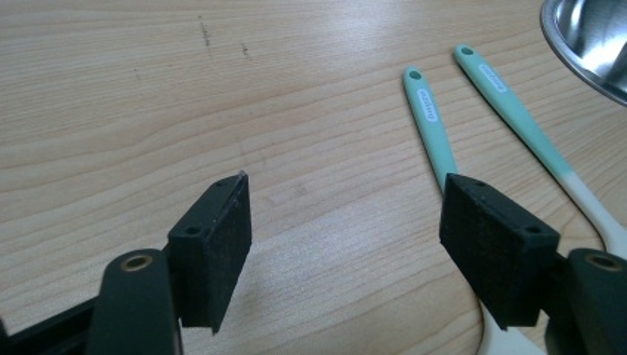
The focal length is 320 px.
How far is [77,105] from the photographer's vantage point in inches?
6.62

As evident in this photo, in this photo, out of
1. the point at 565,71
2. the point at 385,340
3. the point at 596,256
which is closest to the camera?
the point at 596,256

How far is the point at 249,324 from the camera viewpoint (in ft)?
0.42

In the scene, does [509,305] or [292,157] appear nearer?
[509,305]

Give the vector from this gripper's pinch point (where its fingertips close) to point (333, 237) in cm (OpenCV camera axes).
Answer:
(-0.1, 2.0, 3.6)

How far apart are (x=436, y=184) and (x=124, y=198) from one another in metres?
0.15

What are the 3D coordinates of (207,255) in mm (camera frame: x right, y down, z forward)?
(-23, 17, 69)

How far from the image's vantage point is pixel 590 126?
0.20m

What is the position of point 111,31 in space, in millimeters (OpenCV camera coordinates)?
(-124, -89, 195)

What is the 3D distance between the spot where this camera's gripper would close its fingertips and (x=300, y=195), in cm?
4.6

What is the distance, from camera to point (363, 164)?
0.554 ft

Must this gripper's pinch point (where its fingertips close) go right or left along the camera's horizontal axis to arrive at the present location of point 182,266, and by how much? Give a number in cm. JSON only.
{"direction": "left", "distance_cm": 3.8}

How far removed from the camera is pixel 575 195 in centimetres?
17.0

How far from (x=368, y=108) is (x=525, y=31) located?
0.15 metres

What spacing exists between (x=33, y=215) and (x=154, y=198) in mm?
50

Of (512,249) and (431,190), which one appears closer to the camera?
(512,249)

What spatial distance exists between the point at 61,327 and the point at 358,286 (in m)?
0.11

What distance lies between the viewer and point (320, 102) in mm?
185

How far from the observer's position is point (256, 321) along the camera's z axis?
12.9cm

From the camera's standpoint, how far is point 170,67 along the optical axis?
18.6 centimetres

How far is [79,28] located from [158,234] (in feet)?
0.48

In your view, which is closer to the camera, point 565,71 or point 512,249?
point 512,249

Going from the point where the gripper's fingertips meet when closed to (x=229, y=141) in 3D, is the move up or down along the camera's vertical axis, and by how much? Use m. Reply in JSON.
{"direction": "up", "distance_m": 0.026}

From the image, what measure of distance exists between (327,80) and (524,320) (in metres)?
0.16

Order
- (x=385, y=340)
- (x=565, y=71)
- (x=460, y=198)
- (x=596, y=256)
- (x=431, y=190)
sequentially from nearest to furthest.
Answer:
(x=596, y=256)
(x=460, y=198)
(x=385, y=340)
(x=431, y=190)
(x=565, y=71)

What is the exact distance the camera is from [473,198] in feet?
0.28

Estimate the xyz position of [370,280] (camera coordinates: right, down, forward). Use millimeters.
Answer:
(25, 45, 142)
